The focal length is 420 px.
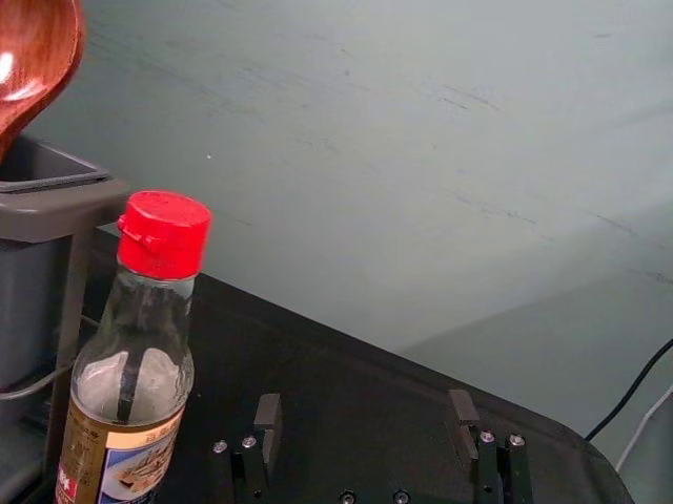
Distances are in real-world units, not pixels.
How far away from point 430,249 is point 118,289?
0.611 m

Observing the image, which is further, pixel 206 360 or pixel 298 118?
pixel 298 118

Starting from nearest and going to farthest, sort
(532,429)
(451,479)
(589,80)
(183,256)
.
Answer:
(183,256)
(451,479)
(532,429)
(589,80)

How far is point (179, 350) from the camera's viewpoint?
0.562ft

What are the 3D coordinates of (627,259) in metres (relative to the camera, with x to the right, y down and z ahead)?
(0.471, 0.011, 0.662)

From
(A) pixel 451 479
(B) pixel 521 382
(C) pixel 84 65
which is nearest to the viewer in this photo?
(A) pixel 451 479

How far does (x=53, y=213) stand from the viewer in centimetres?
14.0

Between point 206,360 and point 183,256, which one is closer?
point 183,256

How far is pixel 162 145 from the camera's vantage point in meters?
0.730

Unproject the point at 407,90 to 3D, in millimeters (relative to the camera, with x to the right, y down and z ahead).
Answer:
(109, -247, 627)

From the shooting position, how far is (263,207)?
74.0 centimetres

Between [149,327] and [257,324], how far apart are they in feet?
0.799

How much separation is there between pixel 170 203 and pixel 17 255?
0.059 m

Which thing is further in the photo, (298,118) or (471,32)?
(298,118)

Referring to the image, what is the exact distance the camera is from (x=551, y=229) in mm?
666

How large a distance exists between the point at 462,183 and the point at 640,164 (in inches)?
10.09

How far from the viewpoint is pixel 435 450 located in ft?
1.122

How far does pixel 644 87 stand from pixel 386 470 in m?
0.616

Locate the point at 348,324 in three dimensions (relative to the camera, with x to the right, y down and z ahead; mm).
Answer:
(25, 140, 802)

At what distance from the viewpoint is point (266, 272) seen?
79.0 cm

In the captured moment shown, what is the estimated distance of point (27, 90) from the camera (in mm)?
177

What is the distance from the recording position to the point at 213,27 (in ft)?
2.103

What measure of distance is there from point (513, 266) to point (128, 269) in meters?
0.667
